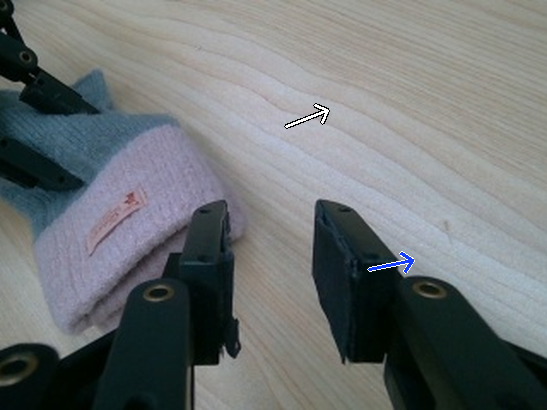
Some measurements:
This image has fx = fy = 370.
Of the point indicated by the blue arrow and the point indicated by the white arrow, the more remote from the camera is the point indicated by the white arrow.
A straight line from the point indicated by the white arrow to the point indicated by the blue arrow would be 8.4 centimeters long.
